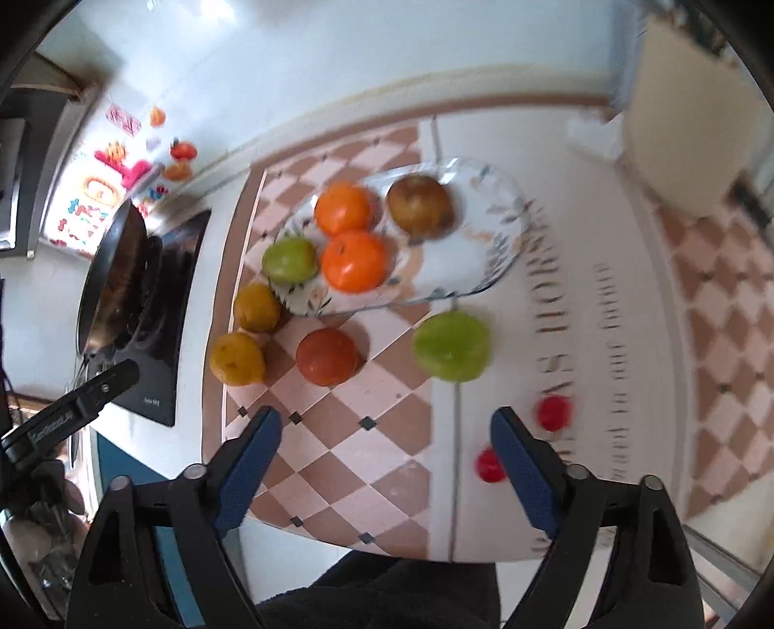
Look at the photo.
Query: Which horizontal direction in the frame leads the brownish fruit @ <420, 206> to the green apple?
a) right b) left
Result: b
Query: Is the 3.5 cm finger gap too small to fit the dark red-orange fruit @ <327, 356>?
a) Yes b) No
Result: a
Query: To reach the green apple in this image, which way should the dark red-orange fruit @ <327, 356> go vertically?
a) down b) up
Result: b
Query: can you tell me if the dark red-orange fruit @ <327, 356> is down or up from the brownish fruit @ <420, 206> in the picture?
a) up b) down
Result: b
